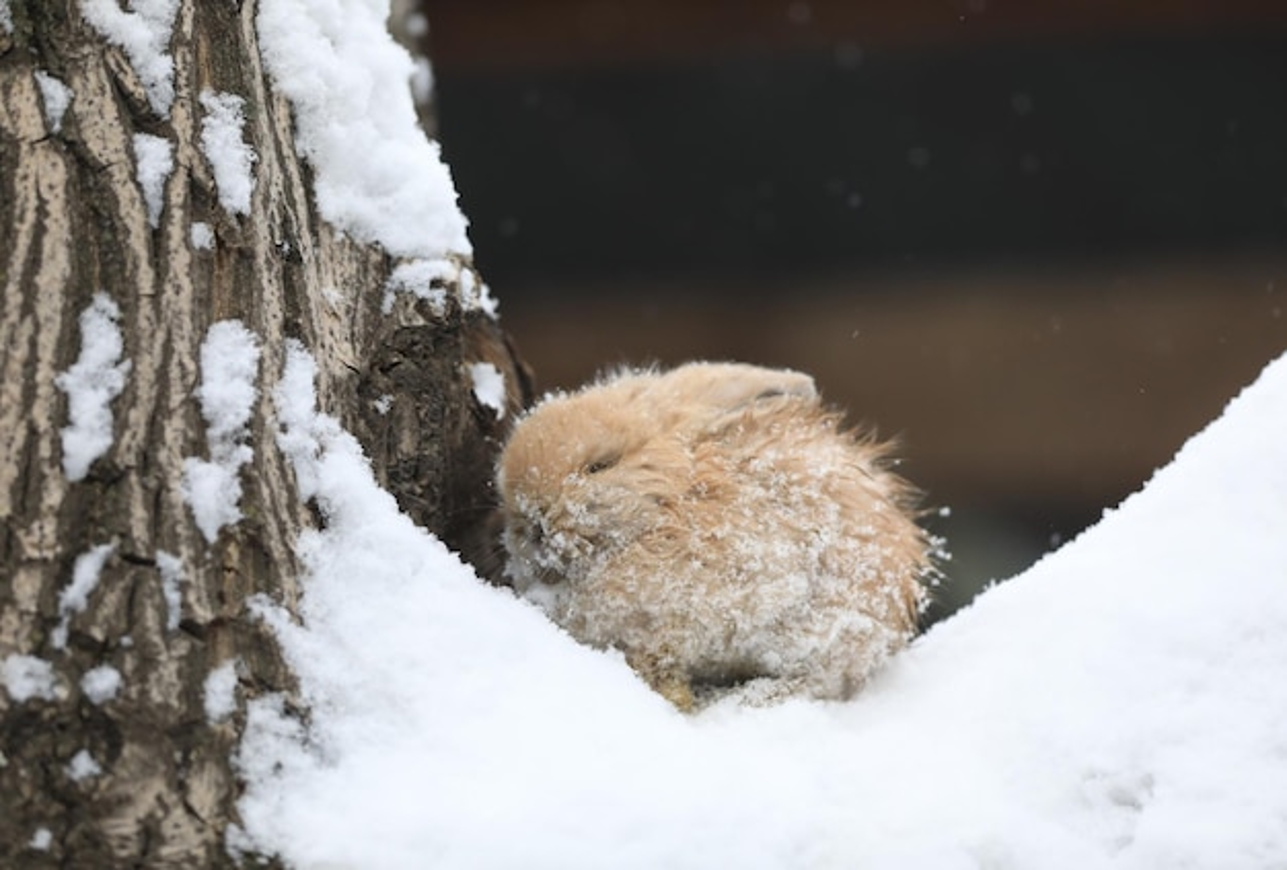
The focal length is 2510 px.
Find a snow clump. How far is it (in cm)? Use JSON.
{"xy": [223, 426], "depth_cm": 82.3}
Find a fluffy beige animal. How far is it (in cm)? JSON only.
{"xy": [712, 531], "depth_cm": 97.9}
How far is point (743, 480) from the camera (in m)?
1.00
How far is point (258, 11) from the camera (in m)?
0.90
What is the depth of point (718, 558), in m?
0.97
